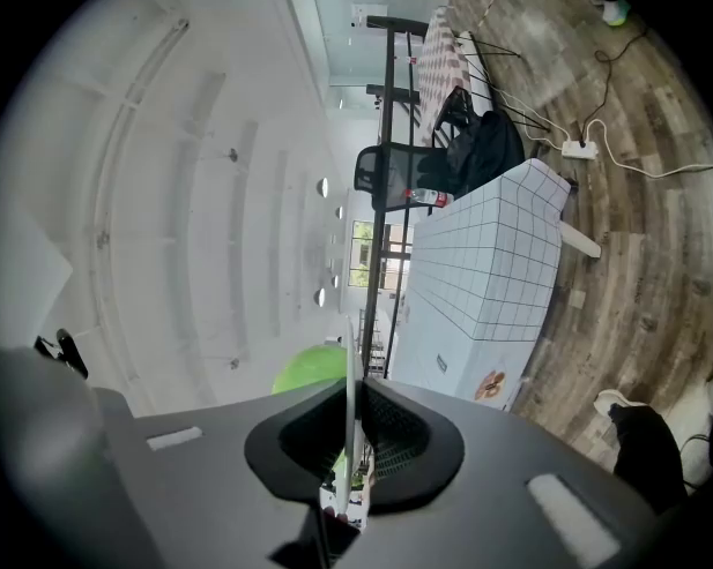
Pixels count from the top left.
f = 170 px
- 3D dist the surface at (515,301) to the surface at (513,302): 1.0cm
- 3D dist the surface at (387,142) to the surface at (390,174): 25.2cm
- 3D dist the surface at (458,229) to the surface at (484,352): 42.0cm
